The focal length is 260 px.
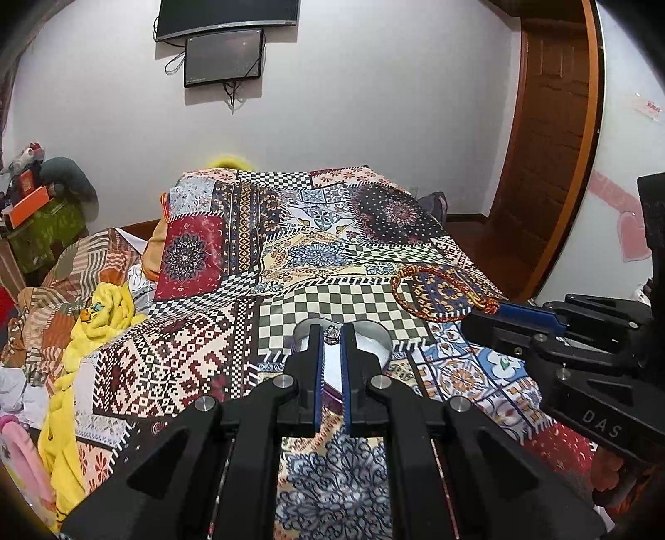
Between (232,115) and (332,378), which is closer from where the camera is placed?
(332,378)

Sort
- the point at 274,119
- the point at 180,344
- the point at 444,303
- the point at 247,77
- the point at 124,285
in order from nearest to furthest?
the point at 180,344 → the point at 444,303 → the point at 124,285 → the point at 247,77 → the point at 274,119

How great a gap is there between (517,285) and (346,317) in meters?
1.59

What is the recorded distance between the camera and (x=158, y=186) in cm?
116.8

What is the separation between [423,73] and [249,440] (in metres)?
1.79

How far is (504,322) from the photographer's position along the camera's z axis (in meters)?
0.11

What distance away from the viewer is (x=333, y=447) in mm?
176

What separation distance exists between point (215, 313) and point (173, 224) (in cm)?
37.6

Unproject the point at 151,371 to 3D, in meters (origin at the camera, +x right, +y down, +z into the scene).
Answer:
(-0.202, 0.115, 0.213)

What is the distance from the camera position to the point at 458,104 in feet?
4.44

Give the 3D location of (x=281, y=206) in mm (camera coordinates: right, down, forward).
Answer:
(-127, -151, 602)

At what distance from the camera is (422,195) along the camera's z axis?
1.75 m

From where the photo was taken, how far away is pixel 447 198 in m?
1.84

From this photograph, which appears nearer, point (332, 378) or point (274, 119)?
point (332, 378)

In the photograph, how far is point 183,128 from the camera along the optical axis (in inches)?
40.85

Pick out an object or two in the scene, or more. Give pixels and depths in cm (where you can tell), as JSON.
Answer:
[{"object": "yellow cloth", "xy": [104, 316]}, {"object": "wooden door", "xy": [549, 146]}, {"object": "purple heart-shaped box", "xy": [374, 341], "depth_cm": 25.8}, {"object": "patchwork bedspread", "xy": [249, 332], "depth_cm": 27.8}, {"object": "small silver ring", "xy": [331, 329]}, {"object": "bracelet", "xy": [437, 293]}]

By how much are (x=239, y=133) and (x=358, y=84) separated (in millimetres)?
718

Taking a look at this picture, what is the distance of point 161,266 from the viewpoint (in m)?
0.49
